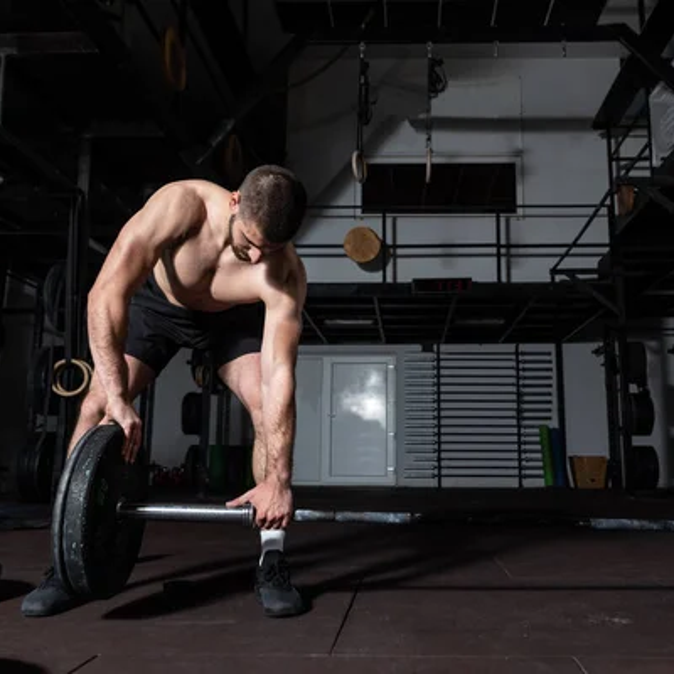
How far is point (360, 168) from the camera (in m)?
3.91
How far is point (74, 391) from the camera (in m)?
2.37
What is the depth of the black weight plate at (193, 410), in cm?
501.2
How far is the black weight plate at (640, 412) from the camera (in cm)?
418.0
